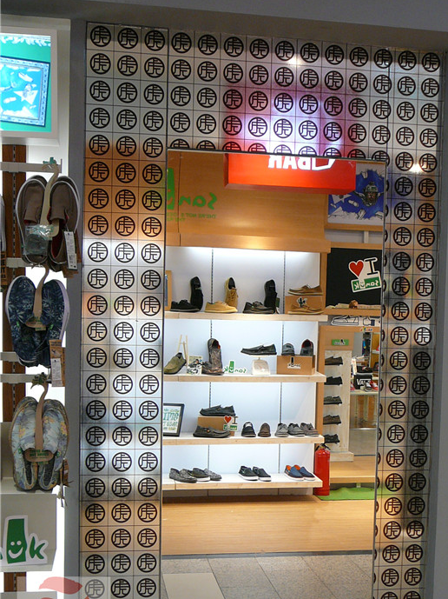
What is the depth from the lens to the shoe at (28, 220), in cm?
293.0
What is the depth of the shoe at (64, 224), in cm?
293.0
